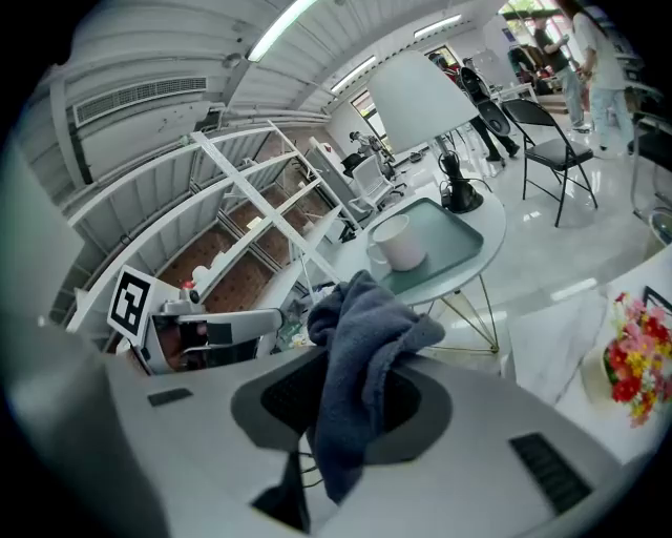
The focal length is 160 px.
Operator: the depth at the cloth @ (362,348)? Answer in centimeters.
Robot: around 8.1 centimeters
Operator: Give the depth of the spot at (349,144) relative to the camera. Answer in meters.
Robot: around 4.021 meters
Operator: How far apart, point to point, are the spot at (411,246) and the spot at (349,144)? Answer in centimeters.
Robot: around 518.8 centimeters
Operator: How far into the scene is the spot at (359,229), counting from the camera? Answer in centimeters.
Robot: around 211.0 centimeters
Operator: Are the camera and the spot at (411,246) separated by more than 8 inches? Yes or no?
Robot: yes
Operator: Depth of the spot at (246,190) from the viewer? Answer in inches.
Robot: around 39.6 inches
